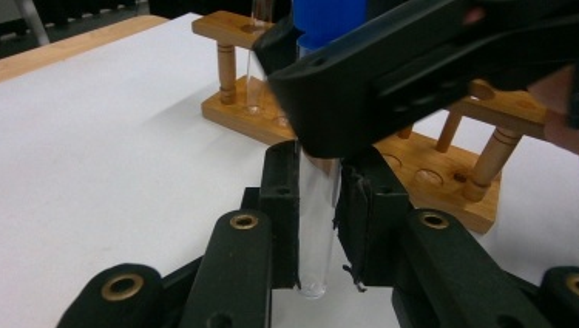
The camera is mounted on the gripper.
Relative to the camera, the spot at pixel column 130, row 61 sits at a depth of 370 millimetres.
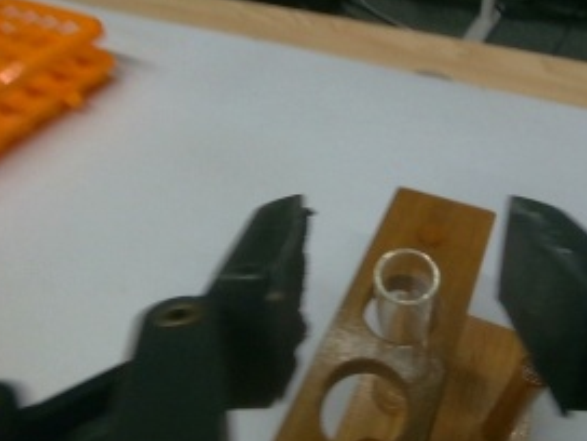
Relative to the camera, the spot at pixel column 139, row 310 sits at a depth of 247 millimetres.
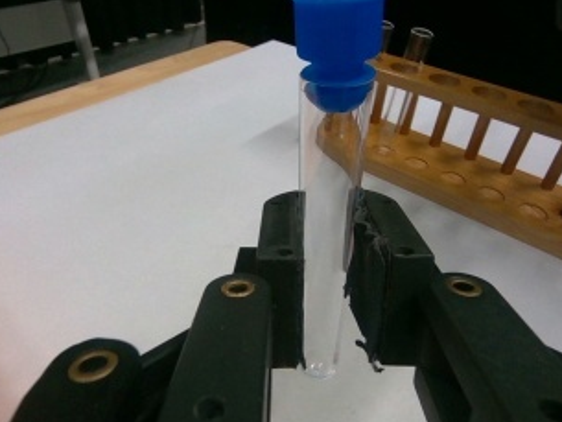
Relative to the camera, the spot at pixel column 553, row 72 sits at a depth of 774 millimetres.
